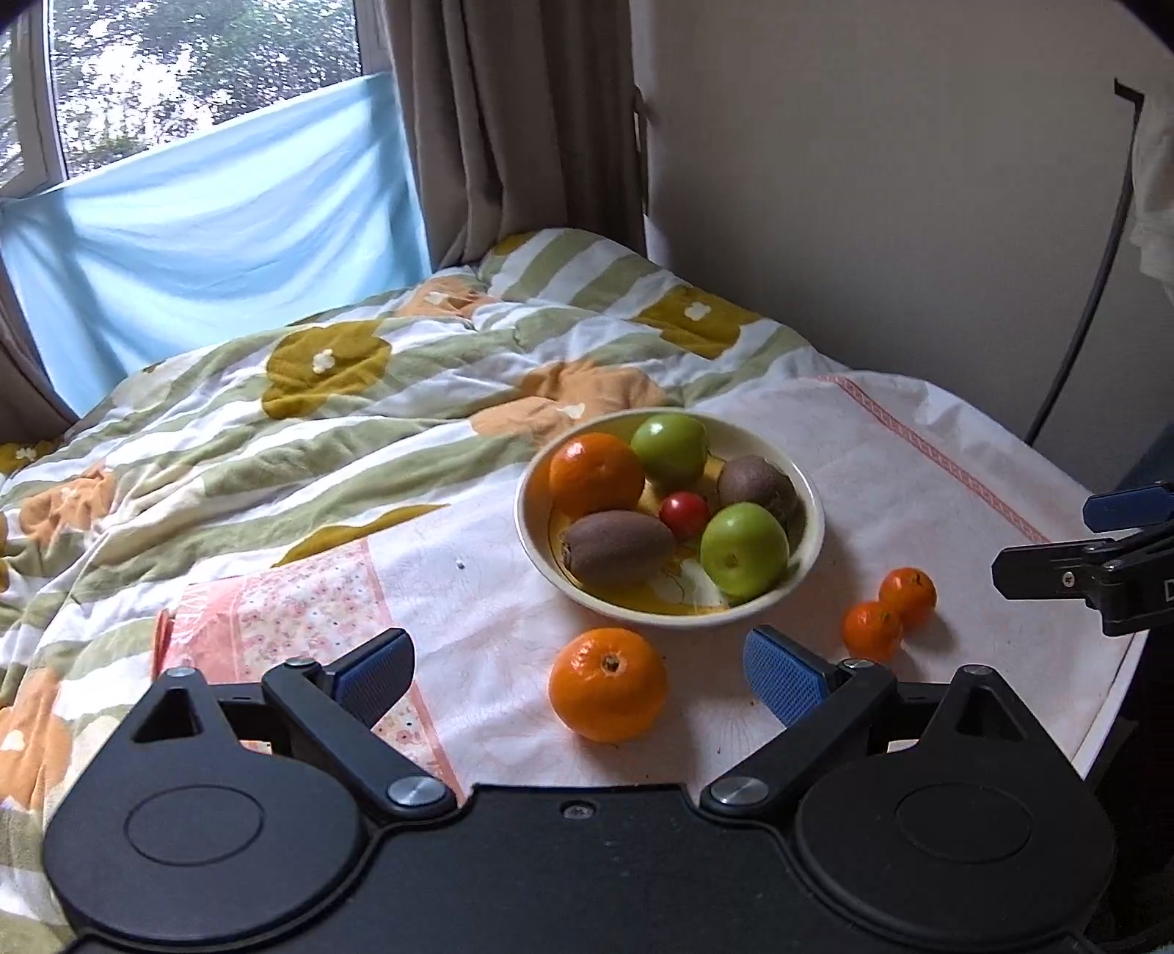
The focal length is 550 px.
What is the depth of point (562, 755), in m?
0.262
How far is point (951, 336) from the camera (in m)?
0.788
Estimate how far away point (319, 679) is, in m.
0.099
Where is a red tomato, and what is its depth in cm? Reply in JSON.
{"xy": [682, 511], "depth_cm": 34.6}
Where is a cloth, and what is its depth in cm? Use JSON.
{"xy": [519, 94], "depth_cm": 99.2}
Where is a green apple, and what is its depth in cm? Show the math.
Pixel: (743, 541)
Opposite edges: (713, 581), (775, 519)
Size in the image = sqrt((775 - 713)^2 + (581 - 519)^2) = 88 px
True size: about 5.0 cm
Distance from the camera = focal length * true size / size in the image = 550 * 5.0 / 88 = 31.2 cm
